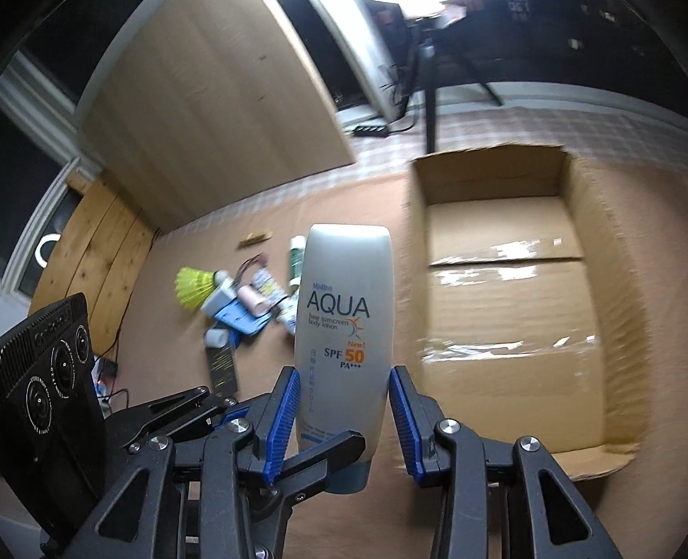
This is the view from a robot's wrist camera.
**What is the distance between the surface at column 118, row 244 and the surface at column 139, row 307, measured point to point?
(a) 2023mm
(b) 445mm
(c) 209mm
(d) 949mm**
(c) 209mm

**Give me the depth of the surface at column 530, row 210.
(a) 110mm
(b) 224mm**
(b) 224mm

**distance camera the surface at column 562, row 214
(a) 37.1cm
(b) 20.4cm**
(b) 20.4cm

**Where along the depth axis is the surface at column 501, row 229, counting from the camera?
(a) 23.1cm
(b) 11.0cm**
(a) 23.1cm

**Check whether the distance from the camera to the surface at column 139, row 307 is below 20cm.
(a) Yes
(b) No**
(b) No

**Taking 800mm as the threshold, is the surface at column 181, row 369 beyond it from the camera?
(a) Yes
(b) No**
(b) No

